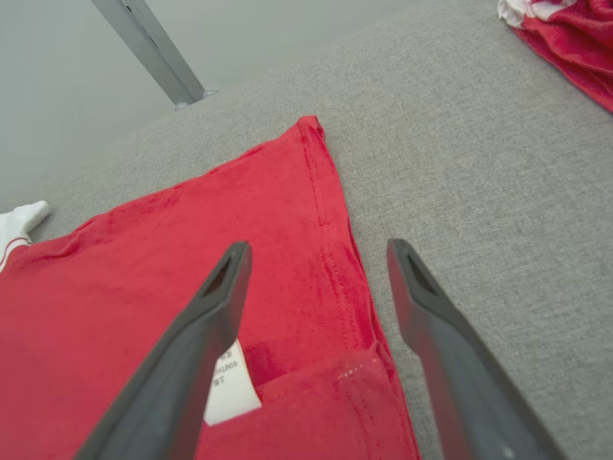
point (379, 60) depth (from camera) (millimeters):
278
point (19, 387) ↔ point (528, 88) distance (millimeters):
372
point (19, 387) depth (millimeters):
214
point (75, 334) depth (millimeters):
221
